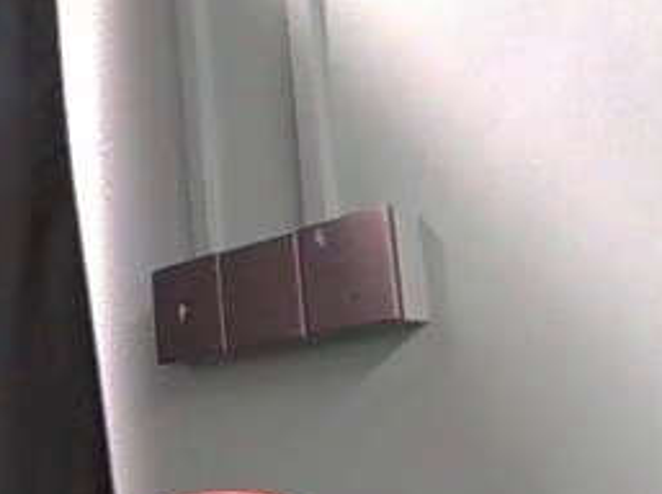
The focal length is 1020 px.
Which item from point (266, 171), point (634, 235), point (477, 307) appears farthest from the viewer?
point (266, 171)

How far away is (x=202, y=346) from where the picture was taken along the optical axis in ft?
2.861

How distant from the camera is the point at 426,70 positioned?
812mm

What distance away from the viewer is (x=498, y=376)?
0.751 m

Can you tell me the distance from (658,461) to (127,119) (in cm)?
58.1

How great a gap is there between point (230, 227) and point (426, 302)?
0.220 metres

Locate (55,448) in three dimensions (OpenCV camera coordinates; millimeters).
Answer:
(-251, 185, 897)

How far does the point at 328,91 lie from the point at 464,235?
184 mm

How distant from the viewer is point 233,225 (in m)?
0.922

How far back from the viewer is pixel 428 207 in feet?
2.619

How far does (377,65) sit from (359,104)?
3.4 centimetres

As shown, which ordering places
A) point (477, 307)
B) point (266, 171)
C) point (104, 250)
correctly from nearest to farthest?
1. point (477, 307)
2. point (266, 171)
3. point (104, 250)

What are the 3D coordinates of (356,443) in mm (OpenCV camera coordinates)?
(19, 157, 817)

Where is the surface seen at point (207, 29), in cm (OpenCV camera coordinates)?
(-11.8, -20.6, 96.4)

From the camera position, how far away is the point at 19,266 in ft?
3.100

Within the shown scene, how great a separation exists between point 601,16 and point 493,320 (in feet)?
0.721

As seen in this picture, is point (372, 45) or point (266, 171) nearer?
point (372, 45)

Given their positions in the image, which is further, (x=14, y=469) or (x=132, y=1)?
(x=132, y=1)

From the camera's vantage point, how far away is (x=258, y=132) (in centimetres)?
91.2

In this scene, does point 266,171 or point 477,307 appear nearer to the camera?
point 477,307

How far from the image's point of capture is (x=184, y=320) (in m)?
0.887

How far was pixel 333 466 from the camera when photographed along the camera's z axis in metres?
0.829

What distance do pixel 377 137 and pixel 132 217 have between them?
276 mm
